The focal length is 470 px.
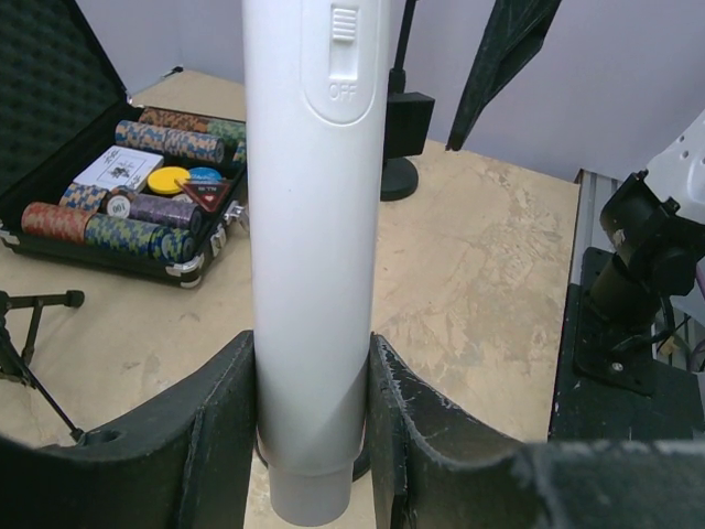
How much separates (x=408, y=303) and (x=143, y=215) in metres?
0.291

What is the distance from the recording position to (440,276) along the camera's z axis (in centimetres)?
52.9

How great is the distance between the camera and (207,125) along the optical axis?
630 mm

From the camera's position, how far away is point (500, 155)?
2.487 ft

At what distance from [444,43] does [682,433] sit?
1.845ft

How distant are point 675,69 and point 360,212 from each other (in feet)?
2.236

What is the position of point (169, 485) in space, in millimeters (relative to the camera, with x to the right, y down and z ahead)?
(-26, 31, 65)

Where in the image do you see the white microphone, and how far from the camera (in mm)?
[316,219], 105 mm

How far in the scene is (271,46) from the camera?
9.5 cm

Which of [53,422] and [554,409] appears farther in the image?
[554,409]

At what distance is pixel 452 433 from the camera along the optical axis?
0.251 feet

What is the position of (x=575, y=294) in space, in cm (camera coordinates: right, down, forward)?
(24.4, 3.3, 52.4)

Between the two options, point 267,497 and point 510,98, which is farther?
point 510,98

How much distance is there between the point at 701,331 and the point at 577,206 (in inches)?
8.96

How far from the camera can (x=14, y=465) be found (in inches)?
1.49

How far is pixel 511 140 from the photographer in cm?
73.7

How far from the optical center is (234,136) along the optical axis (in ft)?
2.045

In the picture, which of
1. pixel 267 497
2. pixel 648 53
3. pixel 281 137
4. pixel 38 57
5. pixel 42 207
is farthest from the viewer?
pixel 648 53
